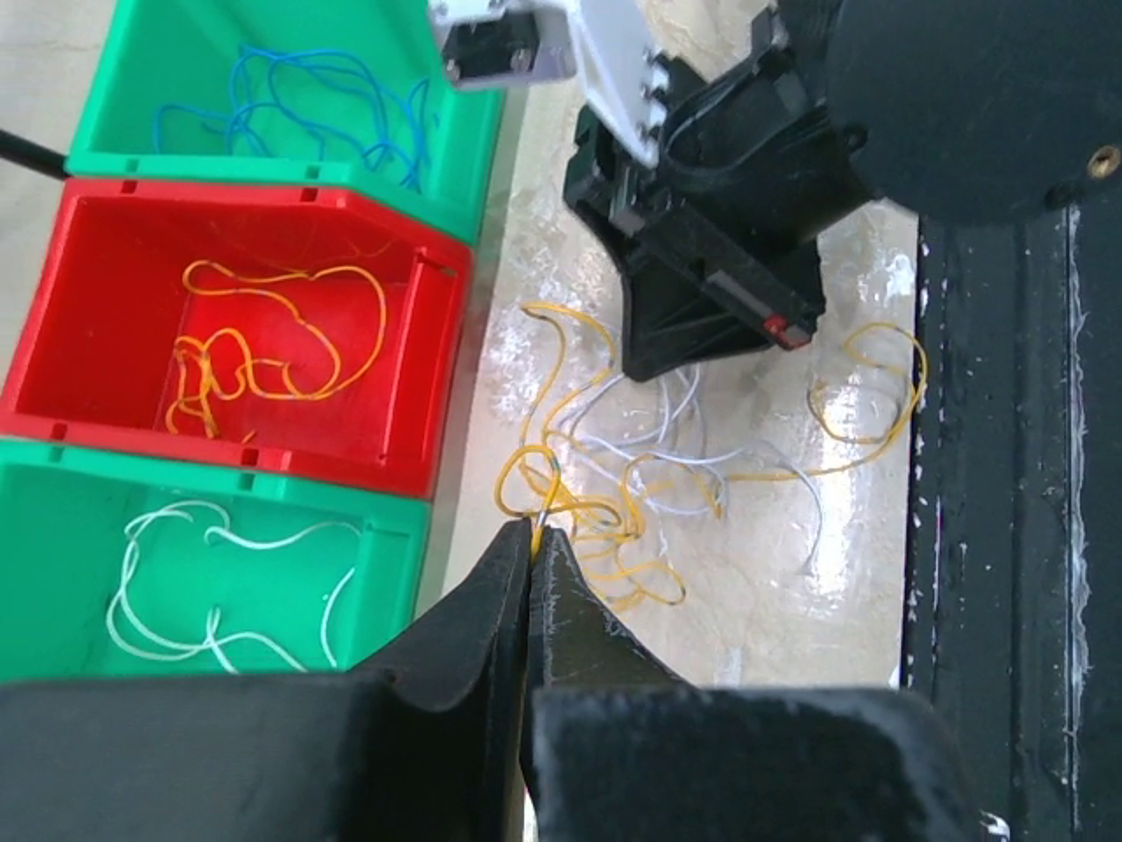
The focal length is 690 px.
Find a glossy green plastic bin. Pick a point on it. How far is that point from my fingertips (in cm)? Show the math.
Where the fingertips would meet: at (534, 539), depth ≈ 14.8 cm
Glossy green plastic bin: at (172, 51), depth ≈ 34.2 cm
Forward = object depth - fingertip depth = 34.2 - 14.8 = 19.4 cm
Right of the fingertips ≈ -19.4 cm
Down from the fingertips ≈ -21.4 cm
Distance = sqrt(forward^2 + right^2 + down^2) = sqrt(19.4^2 + (-19.4)^2 + (-21.4)^2) = 34.8 cm
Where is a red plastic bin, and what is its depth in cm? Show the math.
Location: (95, 372)
Edges: (38, 291), (452, 355)
Size in pixels = sqrt((452 - 38)^2 + (355 - 291)^2) = 419 px
Actual size ≈ 18.1 cm
Distance from the camera = focal length * actual size / size in pixels = 690 * 18.1 / 419 = 29.8 cm
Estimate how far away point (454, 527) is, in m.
0.328
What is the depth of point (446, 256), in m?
0.312
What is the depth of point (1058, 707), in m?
0.270
